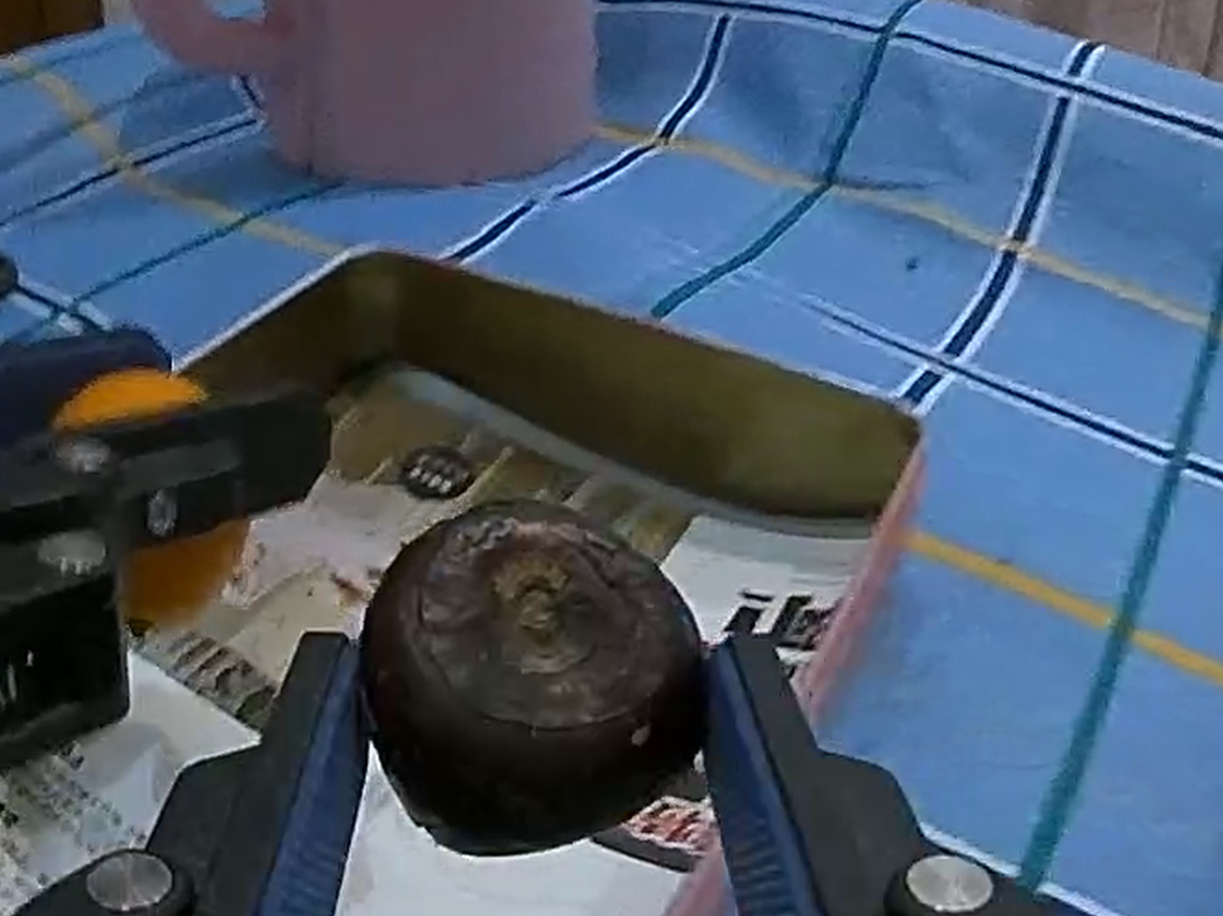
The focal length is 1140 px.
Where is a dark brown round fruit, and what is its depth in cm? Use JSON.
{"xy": [538, 699], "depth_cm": 11.1}
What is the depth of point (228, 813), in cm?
8.7
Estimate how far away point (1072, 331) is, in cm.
33.9
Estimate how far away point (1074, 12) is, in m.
1.260
